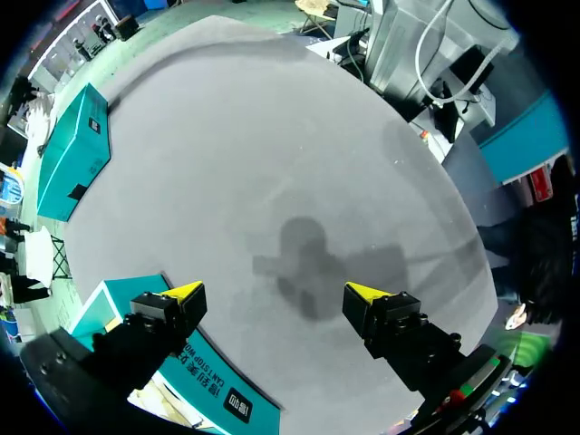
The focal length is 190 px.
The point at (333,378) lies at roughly 25.2 centimetres from the camera.
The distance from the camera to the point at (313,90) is 35.5 centimetres.
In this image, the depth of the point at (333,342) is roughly 26.8 centimetres.
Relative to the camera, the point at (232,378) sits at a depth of 23.2 centimetres.
